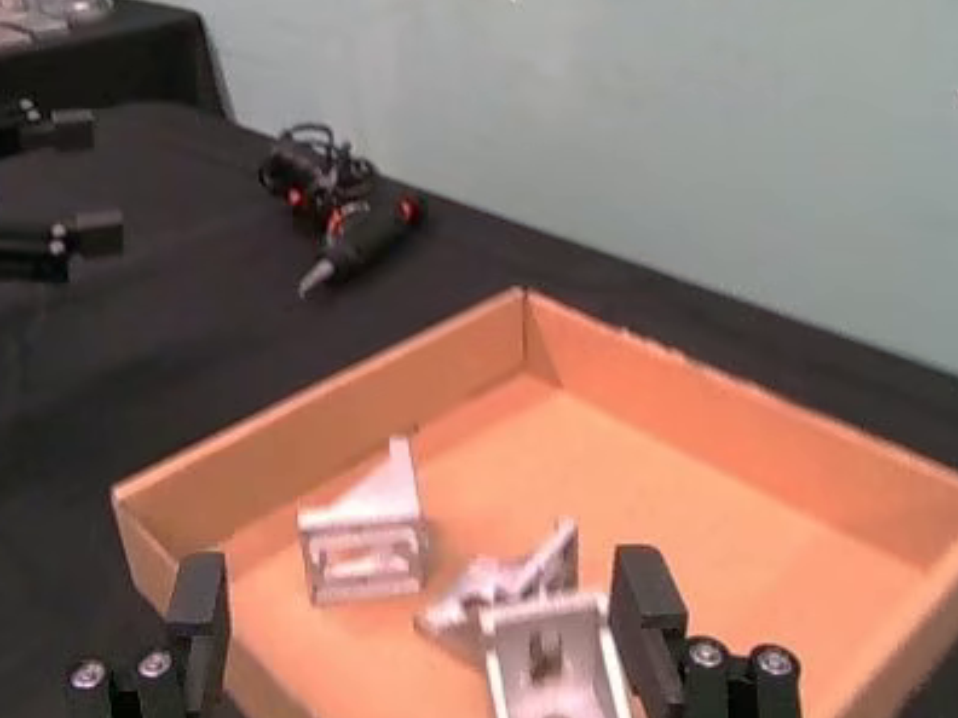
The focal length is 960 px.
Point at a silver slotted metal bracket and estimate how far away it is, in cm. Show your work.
Pixel: (364, 540)
Endpoints: (298, 536), (422, 512)
Size in pixels = √((422 − 298)² + (536 − 512)²) = 126 px
Physical size ≈ 4.0 cm
Distance = focal length × physical size / size in pixels = 960 × 4.0 / 126 = 30.5 cm
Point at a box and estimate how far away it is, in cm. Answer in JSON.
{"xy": [811, 535], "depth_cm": 33.1}
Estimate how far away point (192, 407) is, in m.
0.434
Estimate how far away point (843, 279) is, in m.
0.733
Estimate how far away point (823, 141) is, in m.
0.709
